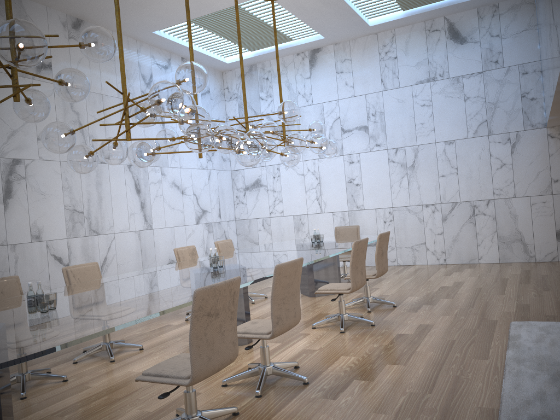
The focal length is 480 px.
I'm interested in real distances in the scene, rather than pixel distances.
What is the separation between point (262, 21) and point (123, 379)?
24.2 ft

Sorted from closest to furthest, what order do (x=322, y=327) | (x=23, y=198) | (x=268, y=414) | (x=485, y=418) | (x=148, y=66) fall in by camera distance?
1. (x=485, y=418)
2. (x=268, y=414)
3. (x=322, y=327)
4. (x=23, y=198)
5. (x=148, y=66)

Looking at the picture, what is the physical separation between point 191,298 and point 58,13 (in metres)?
6.68

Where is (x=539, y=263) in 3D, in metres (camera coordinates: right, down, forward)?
(4.78, 0.99, 8.94)

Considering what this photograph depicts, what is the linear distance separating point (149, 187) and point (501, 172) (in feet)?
22.6

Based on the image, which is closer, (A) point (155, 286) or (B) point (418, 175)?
(A) point (155, 286)

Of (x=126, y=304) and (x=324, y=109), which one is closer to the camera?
(x=126, y=304)

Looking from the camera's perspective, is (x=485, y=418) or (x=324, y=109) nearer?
(x=485, y=418)

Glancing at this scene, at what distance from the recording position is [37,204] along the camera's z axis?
7386mm

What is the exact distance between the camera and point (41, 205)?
7.45 meters

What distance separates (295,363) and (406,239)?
657 cm

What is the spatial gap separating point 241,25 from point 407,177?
458 cm

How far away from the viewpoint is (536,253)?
9161 millimetres

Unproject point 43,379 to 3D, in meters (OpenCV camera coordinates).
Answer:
(-2.17, 1.55, 4.45)

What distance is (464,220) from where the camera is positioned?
9727 mm

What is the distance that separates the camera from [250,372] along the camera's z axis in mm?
4017

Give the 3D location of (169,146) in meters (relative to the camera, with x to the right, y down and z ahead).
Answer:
(-1.23, -0.71, 5.37)

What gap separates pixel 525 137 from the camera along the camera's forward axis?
9170 millimetres

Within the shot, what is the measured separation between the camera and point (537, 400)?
125 inches

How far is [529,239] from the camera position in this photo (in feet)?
30.2

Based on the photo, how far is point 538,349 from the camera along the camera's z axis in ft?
13.7

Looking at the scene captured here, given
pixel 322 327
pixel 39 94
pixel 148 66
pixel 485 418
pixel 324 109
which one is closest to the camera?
pixel 485 418

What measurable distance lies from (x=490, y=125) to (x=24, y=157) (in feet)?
27.1
